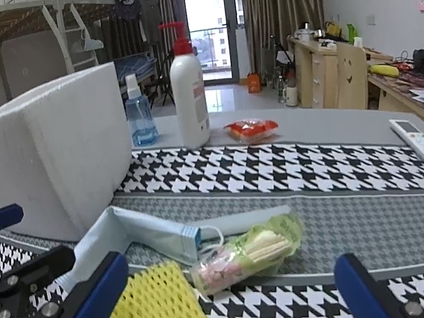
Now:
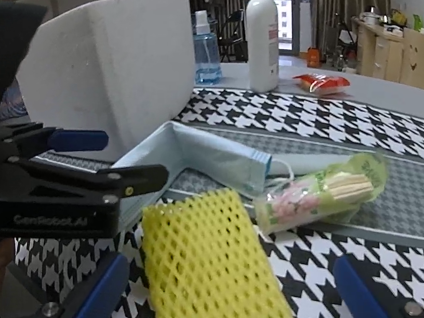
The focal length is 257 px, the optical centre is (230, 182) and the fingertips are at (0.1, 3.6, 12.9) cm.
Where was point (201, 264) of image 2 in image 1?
out of view
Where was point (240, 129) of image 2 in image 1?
[176, 194]
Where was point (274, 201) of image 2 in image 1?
[204, 271]
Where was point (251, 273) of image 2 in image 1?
out of view
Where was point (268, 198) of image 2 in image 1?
[201, 266]
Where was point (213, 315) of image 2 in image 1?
out of view
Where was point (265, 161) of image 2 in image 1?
[193, 236]
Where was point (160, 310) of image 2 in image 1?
out of view
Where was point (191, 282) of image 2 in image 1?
out of view
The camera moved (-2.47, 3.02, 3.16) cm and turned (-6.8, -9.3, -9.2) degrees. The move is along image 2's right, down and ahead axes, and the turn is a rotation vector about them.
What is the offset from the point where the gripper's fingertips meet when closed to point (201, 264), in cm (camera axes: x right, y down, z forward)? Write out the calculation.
Same point in image 1: out of view, so can't triangulate
Estimated depth ≈ 14.0 cm
Right of the camera = (x - centre x) × depth / focal length = (201 - 230) × 14.0 / 257 = -1.6 cm
Down from the camera = (y - centre y) × depth / focal length = (264 - 182) × 14.0 / 257 = 4.5 cm
From the fingertips = (right, down, depth) - fingertips = (-1.6, 4.5, 14.0) - (0.1, 3.6, 12.9) = (-1.7, 0.9, 1.1) cm
Would closing now pinch that exact spot? maybe
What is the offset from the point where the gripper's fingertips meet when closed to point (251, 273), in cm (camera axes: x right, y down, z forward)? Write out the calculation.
Same point in image 1: out of view, so can't triangulate
Estimated depth ≈ 13.4 cm
Right of the camera ≈ 1.2 cm
Down from the camera ≈ 5.0 cm
From the fingertips = (right, down, depth) - fingertips = (1.2, 5.0, 13.4) - (0.1, 3.6, 12.9) = (1.1, 1.4, 0.5) cm
Would closing now pinch that exact spot? maybe
